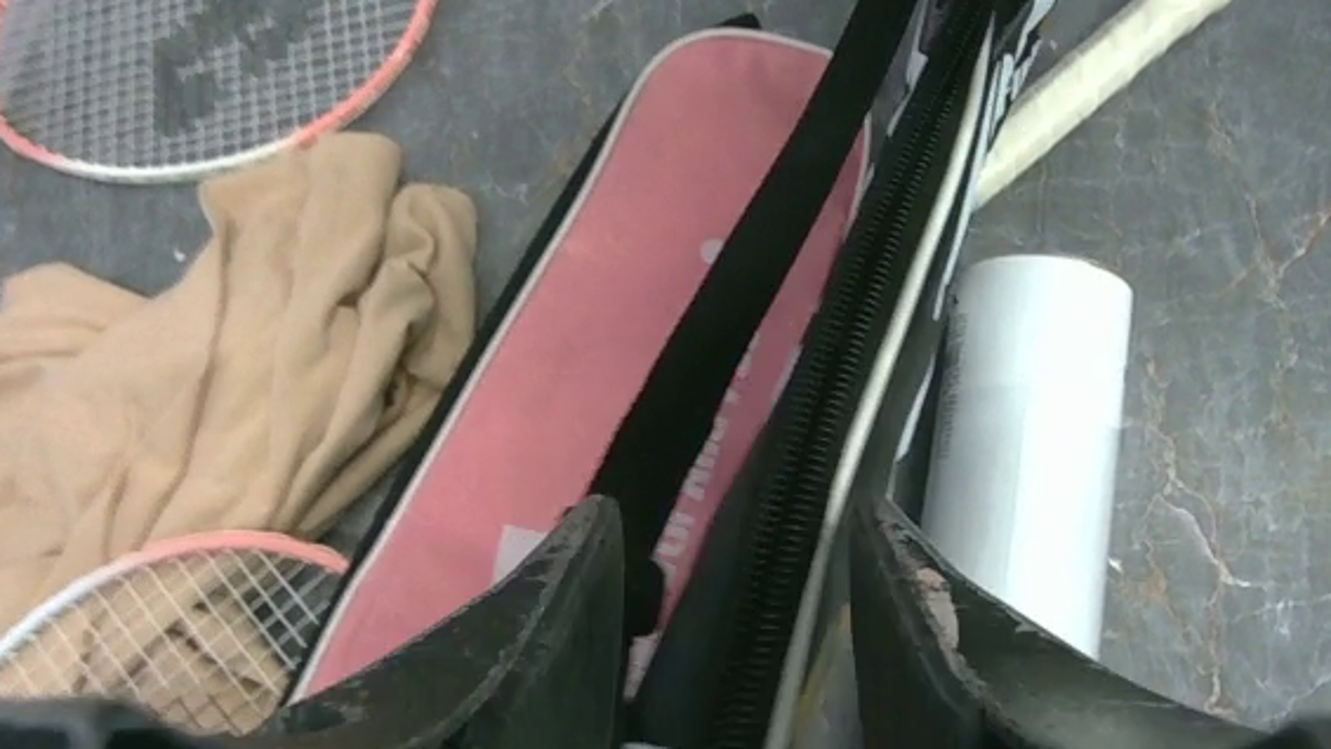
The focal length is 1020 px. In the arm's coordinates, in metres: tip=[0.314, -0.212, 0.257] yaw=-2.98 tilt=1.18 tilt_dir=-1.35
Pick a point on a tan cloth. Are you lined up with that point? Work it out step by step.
Tan cloth: at (126, 422)
Where the gripper would land, going straight down: (849, 631)
Offset right in the picture ≈ -0.279 m
Offset up in the picture ≈ 0.083 m
Picture right, in the arm's axes = (cos(yaw), sin(yaw)) = (cos(-2.98), sin(-2.98)) = (-0.987, -0.161)
Picture up, in the arm's axes = (-sin(yaw), cos(yaw)) = (0.161, -0.987)
Move = offset right × picture right + offset up × picture up = -0.279 × (-0.987, -0.161) + 0.083 × (0.161, -0.987) = (0.289, -0.037) m
Goal = tip + move = (0.314, -0.212) + (0.289, -0.037) = (0.603, -0.249) m
Distance to move = √(0.289² + (-0.037)²) = 0.291 m
Lined up (within 0.02 m)? 0.291 ≥ 0.02, so no
